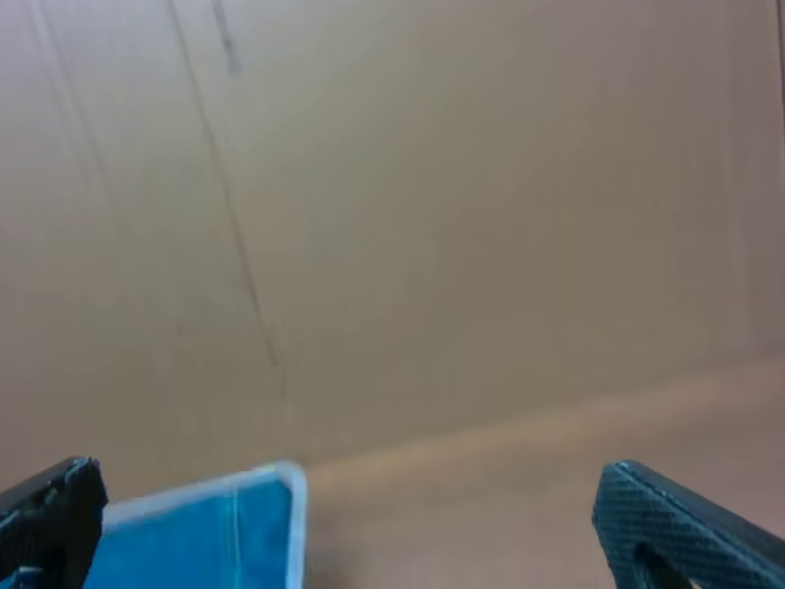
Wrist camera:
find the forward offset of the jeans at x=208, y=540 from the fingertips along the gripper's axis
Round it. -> 0.24 metres.
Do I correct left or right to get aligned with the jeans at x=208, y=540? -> Left.
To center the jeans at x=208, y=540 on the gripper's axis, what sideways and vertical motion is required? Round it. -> Left: 0.12 metres and down: 0.29 metres.
